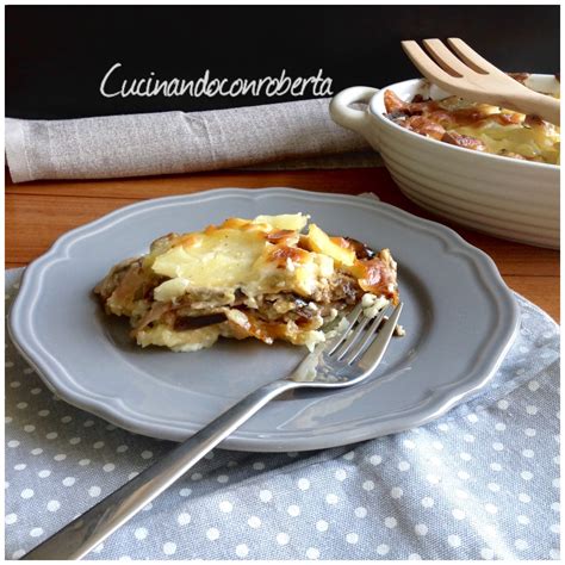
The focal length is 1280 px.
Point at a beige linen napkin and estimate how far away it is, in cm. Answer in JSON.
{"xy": [174, 142], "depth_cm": 79.9}
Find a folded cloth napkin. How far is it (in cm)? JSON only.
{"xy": [310, 490], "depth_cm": 48.1}
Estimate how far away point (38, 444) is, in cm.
50.7
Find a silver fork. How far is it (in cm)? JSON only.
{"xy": [169, 467], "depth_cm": 46.0}
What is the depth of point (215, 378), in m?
0.539
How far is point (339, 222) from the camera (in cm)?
67.5
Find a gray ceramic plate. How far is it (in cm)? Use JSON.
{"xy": [228, 371], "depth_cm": 54.4}
